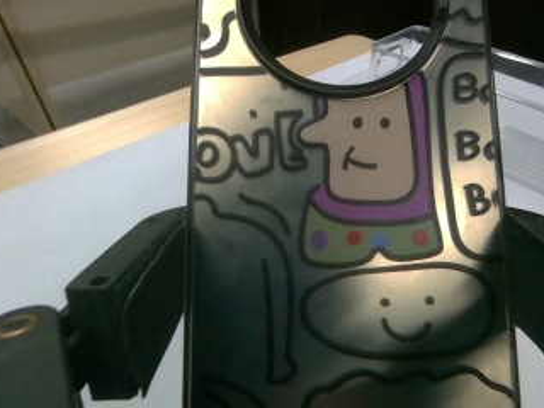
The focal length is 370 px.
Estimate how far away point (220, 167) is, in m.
0.080
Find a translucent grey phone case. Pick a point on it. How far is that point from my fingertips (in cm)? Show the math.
Where the fingertips would meet: at (339, 228), depth ≈ 11.4 cm
Translucent grey phone case: at (345, 306), depth ≈ 7.7 cm
Forward = object depth - fingertip depth = 7.7 - 11.4 = -3.7 cm
Right of the fingertips ≈ -0.2 cm
Down from the fingertips ≈ 1.4 cm
Distance = √(forward² + right² + down²) = √((-3.7)² + (-0.2)² + 1.4²) = 4.0 cm
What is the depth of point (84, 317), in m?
0.061
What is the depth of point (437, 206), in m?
0.079
